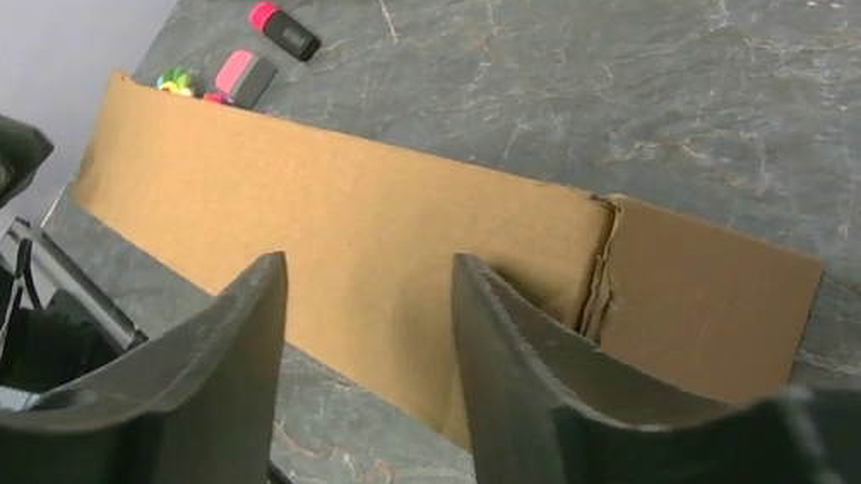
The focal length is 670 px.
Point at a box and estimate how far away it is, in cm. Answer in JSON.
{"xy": [207, 185], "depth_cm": 23.7}
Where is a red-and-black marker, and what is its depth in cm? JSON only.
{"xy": [269, 19], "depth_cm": 60.4}
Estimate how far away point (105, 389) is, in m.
0.077
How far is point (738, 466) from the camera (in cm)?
3.6
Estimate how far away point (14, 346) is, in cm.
49.4
